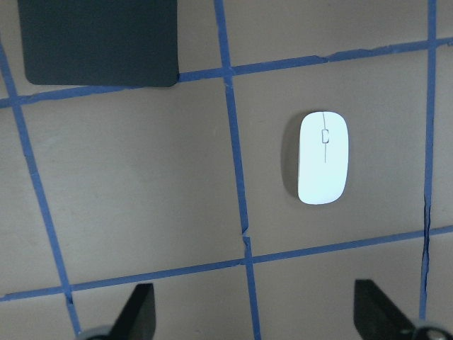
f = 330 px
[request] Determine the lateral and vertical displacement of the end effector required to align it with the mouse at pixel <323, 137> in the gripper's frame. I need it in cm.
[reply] Move the gripper 9.6 centimeters to the right and 7.5 centimeters up.
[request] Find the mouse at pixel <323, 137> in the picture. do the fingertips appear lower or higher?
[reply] In the picture, the fingertips appear lower than the mouse at pixel <323, 137>.
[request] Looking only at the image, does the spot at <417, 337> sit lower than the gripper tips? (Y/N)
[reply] Y.
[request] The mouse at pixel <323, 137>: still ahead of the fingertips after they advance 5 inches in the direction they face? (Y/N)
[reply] Y.
